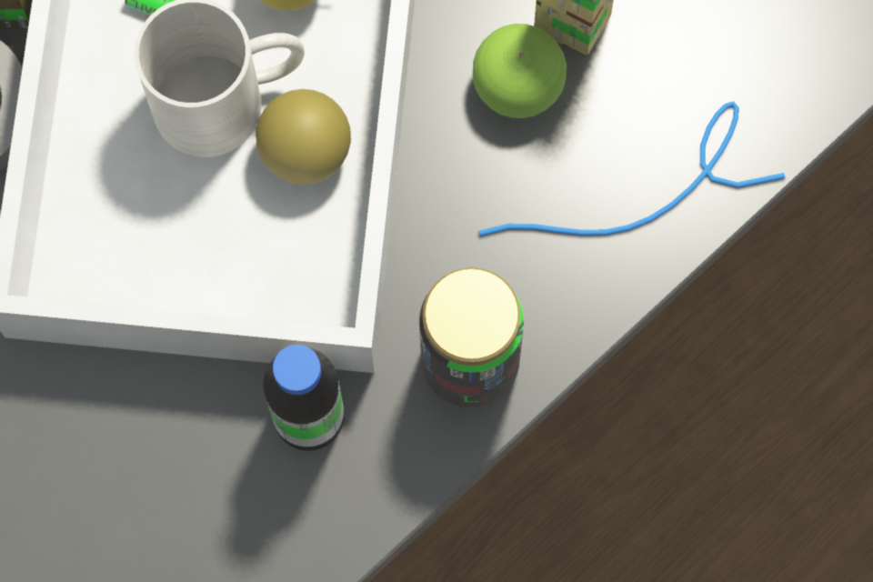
Question: How much is the distance from the ball at column 303, row 136 to the mug at column 201, row 70 (meters)?
Answer: About 0.12 metres, straight-line.

Question: Depth reading at the jar at column 471, row 337 (meters)?
Answer: Roughly 1.68 metres.

Question: Range to the spot at pixel column 271, row 87 (meters)?
Answer: Roughly 1.87 metres.

Question: Could you work out the distance between the jar at column 471, row 337 and the spot at pixel column 500, row 501 (meters)?
Answer: Roughly 1.04 metres.

Question: Estimate the camera's range to the ball at column 303, row 136. Measure in meters.
Answer: 1.79 metres from the camera.

